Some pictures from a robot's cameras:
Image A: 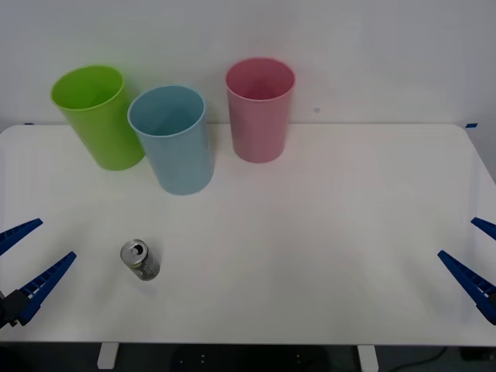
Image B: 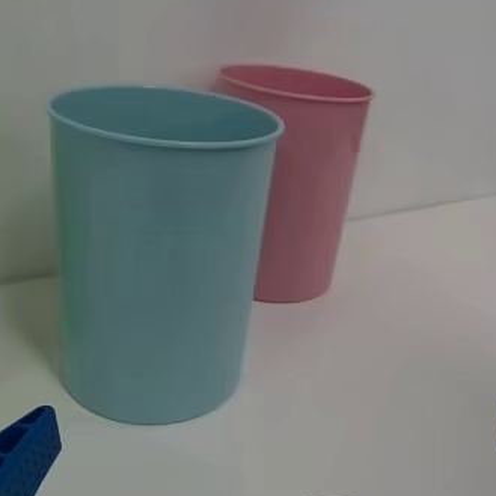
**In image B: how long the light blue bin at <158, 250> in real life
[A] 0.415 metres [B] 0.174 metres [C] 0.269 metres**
[C]

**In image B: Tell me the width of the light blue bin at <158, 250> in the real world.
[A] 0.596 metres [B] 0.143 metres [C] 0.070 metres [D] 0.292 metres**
[B]

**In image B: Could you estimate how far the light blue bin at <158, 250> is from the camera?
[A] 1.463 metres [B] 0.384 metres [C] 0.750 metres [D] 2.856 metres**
[B]

